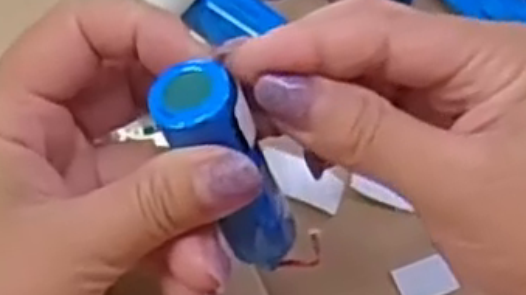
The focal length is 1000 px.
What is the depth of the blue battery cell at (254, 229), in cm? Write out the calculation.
Opposite edges: (177, 64), (265, 269)
True size ≈ 6.2 cm
Size in pixels = √((265 − 177)² + (269 − 64)²) = 223 px
Depth = focal length × true size / size in pixels = 1000 × 6.2 / 223 = 27.8 cm
